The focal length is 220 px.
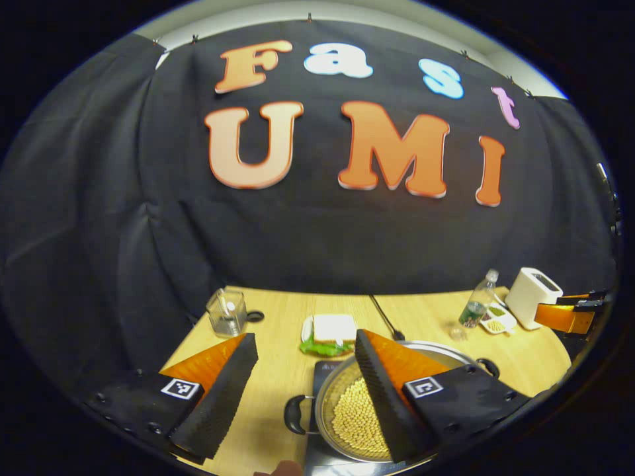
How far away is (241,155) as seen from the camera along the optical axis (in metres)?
0.56

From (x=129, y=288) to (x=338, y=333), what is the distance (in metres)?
0.63

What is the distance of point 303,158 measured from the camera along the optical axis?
0.56m

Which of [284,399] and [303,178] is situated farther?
[303,178]

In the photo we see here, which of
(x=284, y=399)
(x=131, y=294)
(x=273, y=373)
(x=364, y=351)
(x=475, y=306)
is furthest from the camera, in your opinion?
(x=131, y=294)

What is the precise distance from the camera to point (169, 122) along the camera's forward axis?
500mm

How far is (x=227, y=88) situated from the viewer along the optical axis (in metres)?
0.48

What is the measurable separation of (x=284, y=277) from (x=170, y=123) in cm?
75.8

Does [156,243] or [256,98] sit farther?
[156,243]

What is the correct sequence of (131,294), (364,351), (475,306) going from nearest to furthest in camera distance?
1. (364,351)
2. (475,306)
3. (131,294)

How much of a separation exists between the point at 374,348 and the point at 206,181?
0.68 meters

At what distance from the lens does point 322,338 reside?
40.4cm

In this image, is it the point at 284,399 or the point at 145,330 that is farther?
the point at 145,330

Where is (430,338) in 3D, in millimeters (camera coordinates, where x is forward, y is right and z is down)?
(439, 305, 297)

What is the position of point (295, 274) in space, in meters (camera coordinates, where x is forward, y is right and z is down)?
(0.677, -0.071, 0.134)

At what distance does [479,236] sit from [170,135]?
3.982 feet

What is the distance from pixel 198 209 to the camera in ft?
2.01

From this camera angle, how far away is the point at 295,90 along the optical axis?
19.52 inches

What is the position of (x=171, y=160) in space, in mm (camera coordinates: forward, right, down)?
(554, -495, -306)

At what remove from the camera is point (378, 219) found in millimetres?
617

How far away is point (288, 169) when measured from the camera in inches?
22.58

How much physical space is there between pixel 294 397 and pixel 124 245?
646 millimetres

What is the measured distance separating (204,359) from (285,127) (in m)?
0.63
